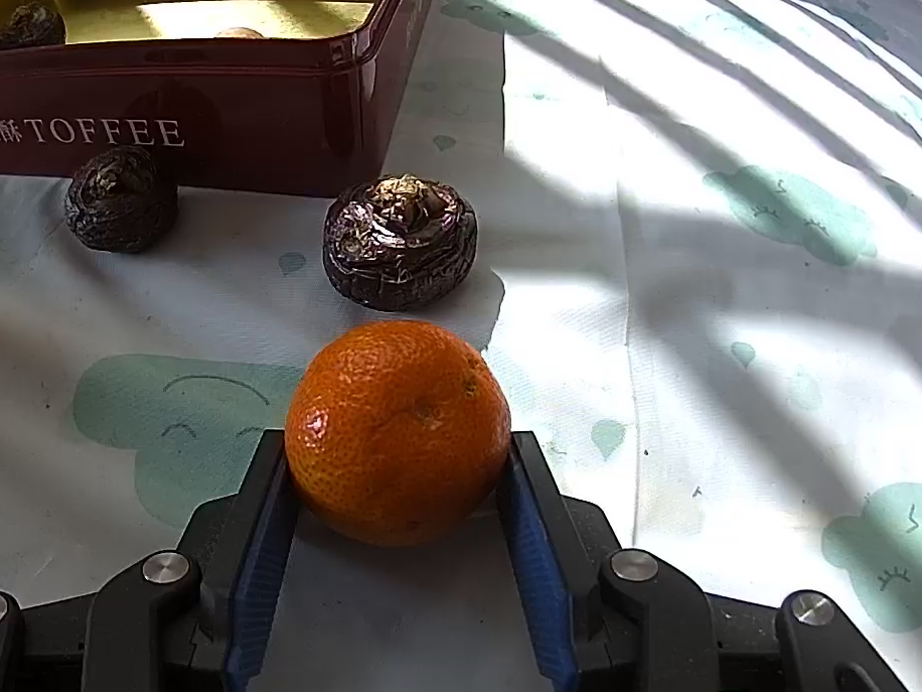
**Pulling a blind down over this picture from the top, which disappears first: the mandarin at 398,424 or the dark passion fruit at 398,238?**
the dark passion fruit

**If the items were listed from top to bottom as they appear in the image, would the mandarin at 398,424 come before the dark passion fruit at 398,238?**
no

